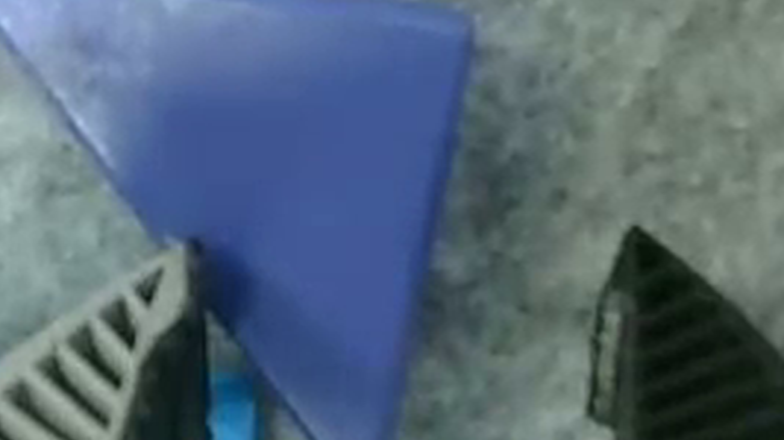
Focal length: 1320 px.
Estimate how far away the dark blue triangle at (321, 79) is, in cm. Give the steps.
Real span ≈ 2.9 cm
Endpoints: (141, 220), (422, 2)
Span in pixels = sqrt((422 - 141)^2 + (220 - 2)^2) = 356 px
Distance from the camera = focal length * real span / span in pixels = 1320 * 2.9 / 356 = 10.8 cm
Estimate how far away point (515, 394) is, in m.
0.121
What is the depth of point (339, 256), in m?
0.109
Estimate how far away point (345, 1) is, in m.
0.106
